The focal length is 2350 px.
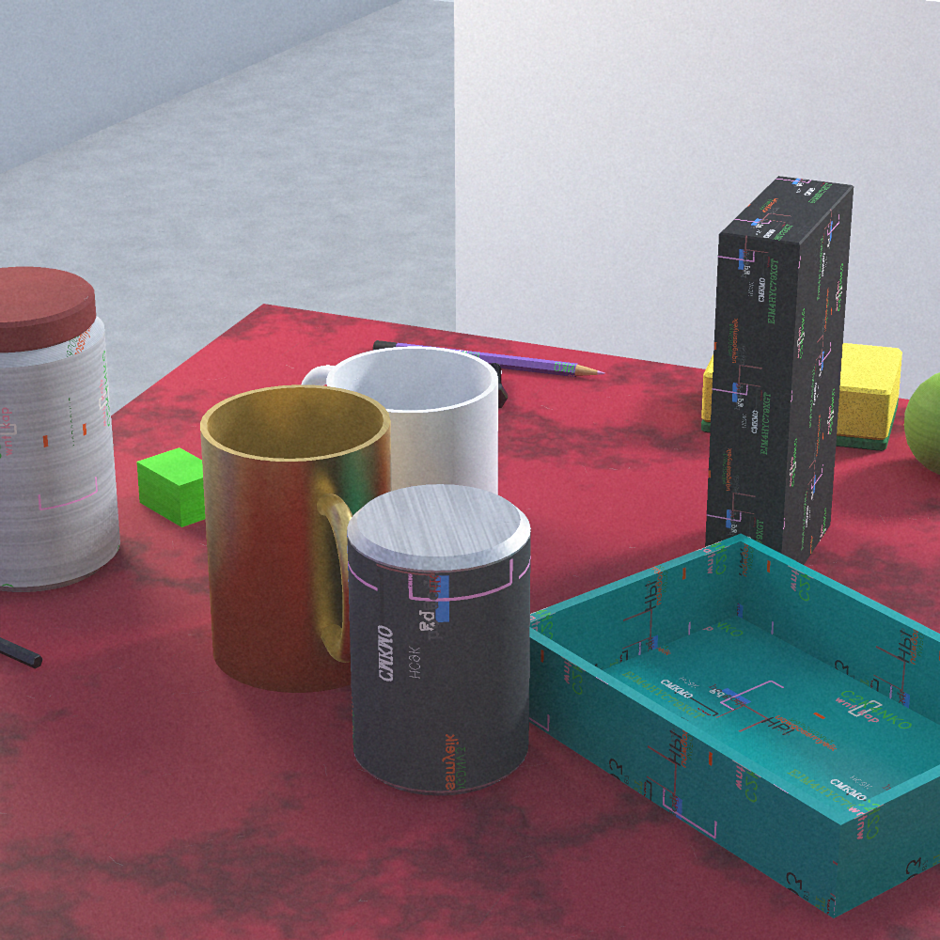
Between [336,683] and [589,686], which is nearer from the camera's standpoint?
[589,686]

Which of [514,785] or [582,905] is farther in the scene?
[514,785]

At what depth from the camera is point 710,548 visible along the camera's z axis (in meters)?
1.072

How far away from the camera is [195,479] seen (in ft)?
3.883

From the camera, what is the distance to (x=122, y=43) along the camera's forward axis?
16.617 ft

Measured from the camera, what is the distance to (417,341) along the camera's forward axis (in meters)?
1.415

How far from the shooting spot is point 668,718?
93.6 centimetres

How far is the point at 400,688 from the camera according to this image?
94.0 centimetres

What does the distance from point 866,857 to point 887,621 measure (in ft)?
0.511

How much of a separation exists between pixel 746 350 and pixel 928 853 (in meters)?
0.261

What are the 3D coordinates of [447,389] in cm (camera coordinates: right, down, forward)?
(-1.1, -4.1, 120.0)

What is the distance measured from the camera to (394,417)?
112.3 cm

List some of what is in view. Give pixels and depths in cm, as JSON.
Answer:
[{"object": "tray", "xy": [766, 697], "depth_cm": 102.7}, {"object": "box", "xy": [778, 366], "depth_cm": 106.3}]

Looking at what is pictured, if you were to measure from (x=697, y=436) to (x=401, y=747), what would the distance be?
39.1 cm

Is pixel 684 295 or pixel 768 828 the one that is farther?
pixel 684 295

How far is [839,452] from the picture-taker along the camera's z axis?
126.7 centimetres

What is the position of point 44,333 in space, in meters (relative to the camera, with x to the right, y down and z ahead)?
(-0.194, -0.062, 1.072)

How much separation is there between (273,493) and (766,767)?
237 millimetres
